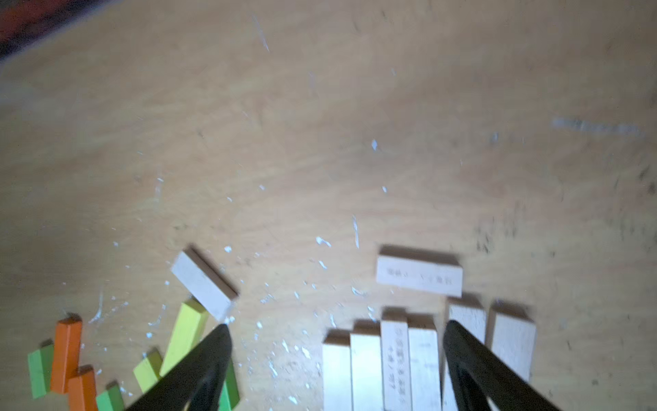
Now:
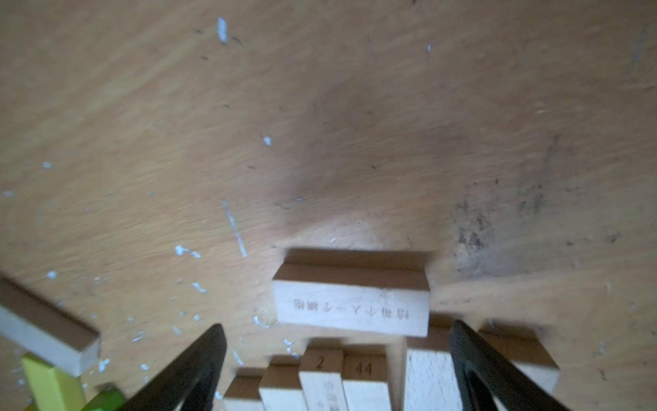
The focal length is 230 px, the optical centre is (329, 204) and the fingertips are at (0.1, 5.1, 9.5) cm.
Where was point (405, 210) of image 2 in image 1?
[448, 229]
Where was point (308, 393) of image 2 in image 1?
[384, 339]
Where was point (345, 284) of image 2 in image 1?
[417, 260]
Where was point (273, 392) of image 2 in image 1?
[360, 337]
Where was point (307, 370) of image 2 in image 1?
[386, 320]
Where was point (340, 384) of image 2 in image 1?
[407, 330]
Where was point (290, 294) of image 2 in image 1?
[386, 265]
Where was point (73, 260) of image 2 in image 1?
[247, 240]
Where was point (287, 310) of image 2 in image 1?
[383, 274]
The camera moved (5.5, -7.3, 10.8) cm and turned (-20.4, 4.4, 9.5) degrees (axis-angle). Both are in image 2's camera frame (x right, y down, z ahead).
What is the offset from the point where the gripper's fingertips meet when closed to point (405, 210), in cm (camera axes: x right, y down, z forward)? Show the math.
Match in image 1: (448, 229)
Lens distortion: small
With the camera's turn undone = (448, 229) rotated by (20.4, -4.4, -9.5) degrees = (426, 128)
Parallax in y = 128 - 210 = -82 px
Pixels from centre = 128 - 204 = -76 px
Depth = (focal length * move down - pixels from centre * move ahead) / parallax = (230 * (-7.3) - (-76) * 10.8) / (-82) = (-1679 - (-820.8)) / (-82) = -858.2 / (-82) = 10.5 cm
Right of the camera = (x - centre x) * depth / focal length = (405 - 329) * 10.5 / 230 = 3.5 cm
Down from the camera = (y - centre y) * depth / focal length = (210 - 204) * 10.5 / 230 = 0.3 cm
Offset = (right, down, depth) - fingertips = (3.5, 0.3, 10.5) - (0.1, 5.1, 9.5) = (3.4, -4.8, 1.0) cm
Between the fingers? no
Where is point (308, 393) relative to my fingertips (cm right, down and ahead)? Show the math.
Match in image 1: (384, 339)
Lens distortion: small
With the camera's turn undone = (384, 339) rotated by (20.4, -4.4, -9.5) degrees = (373, 236)
Parallax in y = 236 - 393 = -157 px
Pixels from centre = 236 - 204 = 32 px
Depth = (focal length * move down - pixels from centre * move ahead) / parallax = (230 * (-7.3) - 32 * 10.8) / (-157) = (-1679 - 345.6) / (-157) = -2024.6 / (-157) = 12.9 cm
Right of the camera ≈ -1.2 cm
Down from the camera ≈ 9.9 cm
Offset = (right, down, depth) - fingertips = (-1.2, 9.9, 12.9) - (0.1, 5.1, 9.5) = (-1.3, 4.8, 3.4) cm
Between the fingers? no
